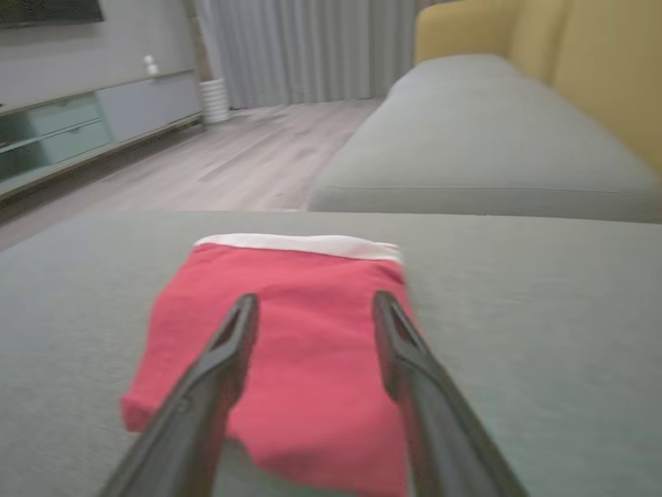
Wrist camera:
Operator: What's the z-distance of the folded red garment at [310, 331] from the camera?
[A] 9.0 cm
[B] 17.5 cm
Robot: [B]
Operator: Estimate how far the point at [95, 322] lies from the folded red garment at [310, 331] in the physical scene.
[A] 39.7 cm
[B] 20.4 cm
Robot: [B]
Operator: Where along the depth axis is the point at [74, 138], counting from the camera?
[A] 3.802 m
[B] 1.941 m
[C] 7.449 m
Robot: [B]
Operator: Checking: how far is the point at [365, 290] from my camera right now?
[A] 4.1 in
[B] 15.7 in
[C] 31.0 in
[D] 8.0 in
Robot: [D]
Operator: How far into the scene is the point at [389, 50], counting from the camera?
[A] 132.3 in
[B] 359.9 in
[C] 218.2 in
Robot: [A]
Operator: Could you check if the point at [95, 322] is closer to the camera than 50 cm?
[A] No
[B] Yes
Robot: [B]
